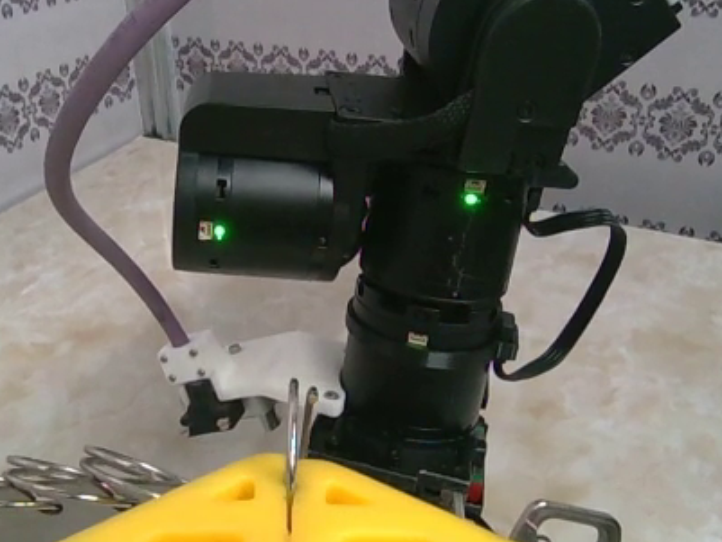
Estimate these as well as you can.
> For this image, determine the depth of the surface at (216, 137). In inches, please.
8.7
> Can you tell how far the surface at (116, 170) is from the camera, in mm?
758
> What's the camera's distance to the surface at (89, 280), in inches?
22.3
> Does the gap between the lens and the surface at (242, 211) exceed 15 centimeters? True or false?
True
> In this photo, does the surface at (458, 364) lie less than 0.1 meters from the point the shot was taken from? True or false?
False
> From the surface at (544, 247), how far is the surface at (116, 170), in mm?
456
